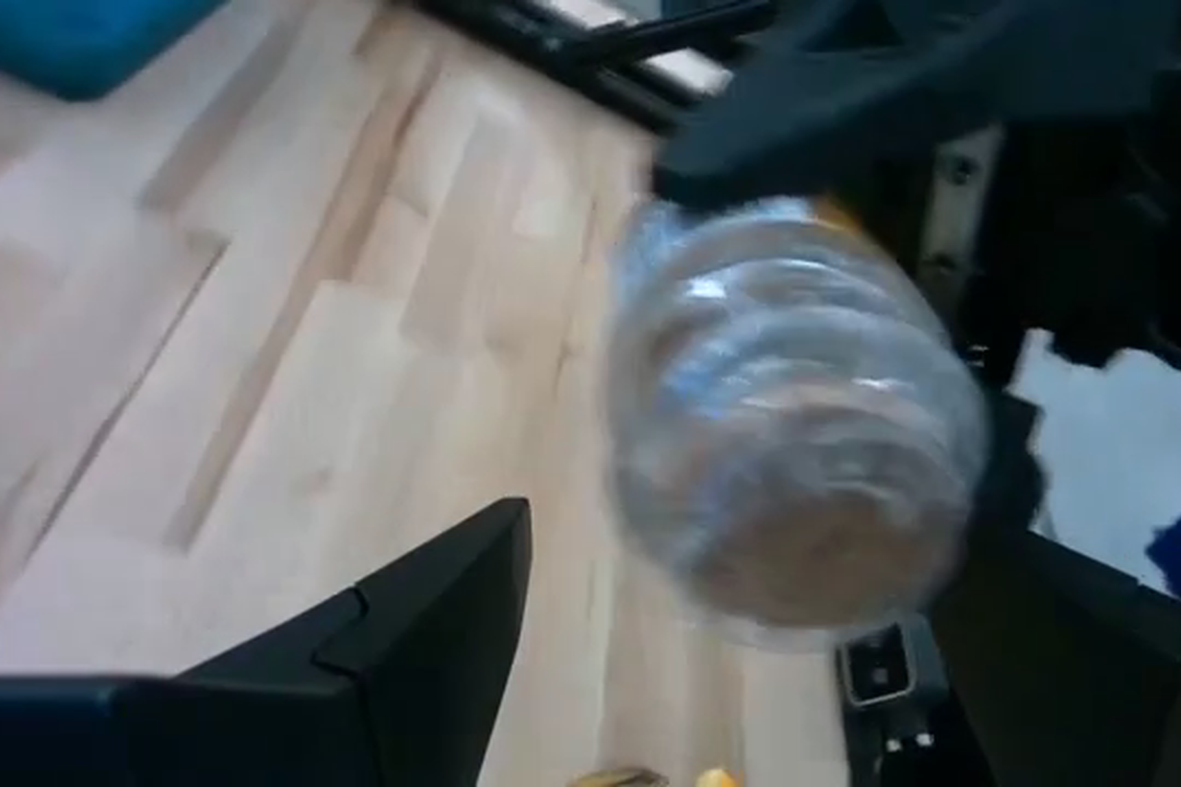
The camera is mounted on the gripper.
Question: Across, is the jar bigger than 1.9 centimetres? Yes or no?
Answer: yes

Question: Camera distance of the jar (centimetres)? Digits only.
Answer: 6.3

